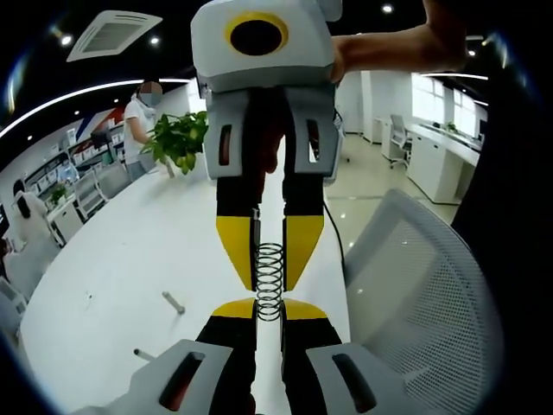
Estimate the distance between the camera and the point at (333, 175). ~9.5 cm
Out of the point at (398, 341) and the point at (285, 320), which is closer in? The point at (285, 320)
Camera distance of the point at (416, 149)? ~183.6 cm
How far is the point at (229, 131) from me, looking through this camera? ~10.0 cm
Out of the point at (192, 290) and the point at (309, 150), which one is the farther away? The point at (192, 290)
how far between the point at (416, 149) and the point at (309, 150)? ~280.1 cm
